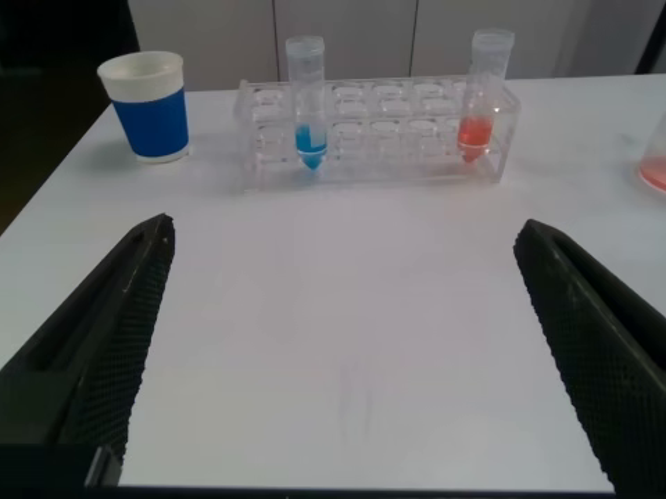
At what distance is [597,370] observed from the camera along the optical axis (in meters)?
0.088

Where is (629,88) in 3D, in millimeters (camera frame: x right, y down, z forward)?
(371, -203, 584)

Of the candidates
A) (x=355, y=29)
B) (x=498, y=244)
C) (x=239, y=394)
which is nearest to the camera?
(x=239, y=394)

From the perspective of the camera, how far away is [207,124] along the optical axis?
521 mm

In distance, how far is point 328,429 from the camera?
24.4 cm

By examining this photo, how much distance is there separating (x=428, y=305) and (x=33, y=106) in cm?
279.1

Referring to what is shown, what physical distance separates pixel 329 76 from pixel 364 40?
143 mm

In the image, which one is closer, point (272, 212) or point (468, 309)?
point (468, 309)

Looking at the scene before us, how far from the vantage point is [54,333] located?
0.076 metres

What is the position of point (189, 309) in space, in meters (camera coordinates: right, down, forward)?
(-0.100, 0.042, 0.306)

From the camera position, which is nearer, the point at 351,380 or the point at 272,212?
the point at 351,380

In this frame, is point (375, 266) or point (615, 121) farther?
point (615, 121)

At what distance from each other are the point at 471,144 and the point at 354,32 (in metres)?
1.020

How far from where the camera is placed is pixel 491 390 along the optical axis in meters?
0.264

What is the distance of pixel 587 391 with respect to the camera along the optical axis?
91 millimetres

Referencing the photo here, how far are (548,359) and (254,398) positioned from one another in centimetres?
17.8

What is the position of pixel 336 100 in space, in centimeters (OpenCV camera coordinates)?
(0.3, -13.5, 40.6)

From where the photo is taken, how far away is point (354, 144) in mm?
401

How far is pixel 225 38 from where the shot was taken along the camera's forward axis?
3.883 feet

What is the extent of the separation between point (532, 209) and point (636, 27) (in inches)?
44.21

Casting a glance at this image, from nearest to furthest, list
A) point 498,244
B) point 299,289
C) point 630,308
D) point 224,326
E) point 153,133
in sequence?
1. point 630,308
2. point 224,326
3. point 299,289
4. point 498,244
5. point 153,133

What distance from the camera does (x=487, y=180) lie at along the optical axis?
425mm

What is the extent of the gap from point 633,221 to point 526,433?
23.3 cm
